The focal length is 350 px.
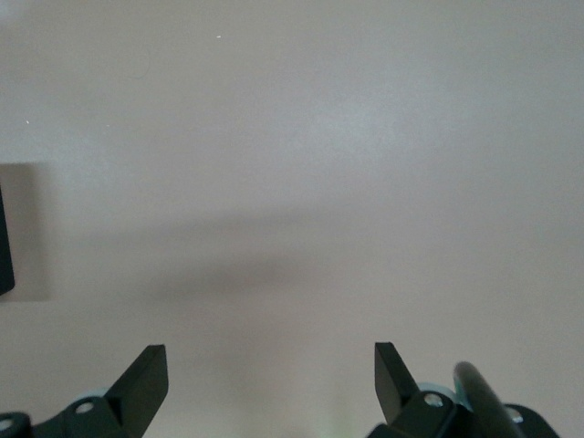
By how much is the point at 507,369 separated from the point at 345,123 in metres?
0.538

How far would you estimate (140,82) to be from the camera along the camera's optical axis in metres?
0.592

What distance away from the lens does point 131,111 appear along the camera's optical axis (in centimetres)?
60.0

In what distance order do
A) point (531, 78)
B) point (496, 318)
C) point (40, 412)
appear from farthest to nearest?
point (40, 412)
point (496, 318)
point (531, 78)

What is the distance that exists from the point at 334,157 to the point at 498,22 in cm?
33.3

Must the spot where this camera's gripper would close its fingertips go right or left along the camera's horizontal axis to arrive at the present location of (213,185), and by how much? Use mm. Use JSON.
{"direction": "left", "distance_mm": 129}

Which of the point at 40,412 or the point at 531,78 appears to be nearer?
the point at 531,78

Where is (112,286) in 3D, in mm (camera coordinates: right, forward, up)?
(-338, 653, -122)

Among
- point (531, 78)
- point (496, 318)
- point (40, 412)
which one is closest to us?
point (531, 78)

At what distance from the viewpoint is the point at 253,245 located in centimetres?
62.8

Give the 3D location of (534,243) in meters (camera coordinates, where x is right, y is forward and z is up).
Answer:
(0.417, 0.608, -0.040)

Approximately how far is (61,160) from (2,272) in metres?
0.228

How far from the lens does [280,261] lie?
63.1 cm

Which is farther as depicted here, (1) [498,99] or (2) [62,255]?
(2) [62,255]

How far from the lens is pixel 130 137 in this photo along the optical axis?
60.7 centimetres

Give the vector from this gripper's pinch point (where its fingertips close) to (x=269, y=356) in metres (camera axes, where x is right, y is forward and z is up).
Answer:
(-0.036, 0.498, -0.195)

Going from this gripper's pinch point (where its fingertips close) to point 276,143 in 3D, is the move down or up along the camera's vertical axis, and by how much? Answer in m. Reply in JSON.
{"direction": "up", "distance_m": 0.190}

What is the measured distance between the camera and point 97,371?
0.682 metres

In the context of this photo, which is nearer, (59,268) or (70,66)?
(70,66)

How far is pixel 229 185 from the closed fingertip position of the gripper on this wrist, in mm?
476

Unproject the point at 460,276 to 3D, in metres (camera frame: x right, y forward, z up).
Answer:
(0.294, 0.623, -0.099)

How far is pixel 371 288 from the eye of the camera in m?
0.632

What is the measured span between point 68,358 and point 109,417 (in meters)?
0.727

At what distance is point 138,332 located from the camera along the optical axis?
0.665 m

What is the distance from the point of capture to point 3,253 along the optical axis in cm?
62.7

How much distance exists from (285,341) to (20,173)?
56.5cm

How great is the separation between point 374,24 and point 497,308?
53.4 cm
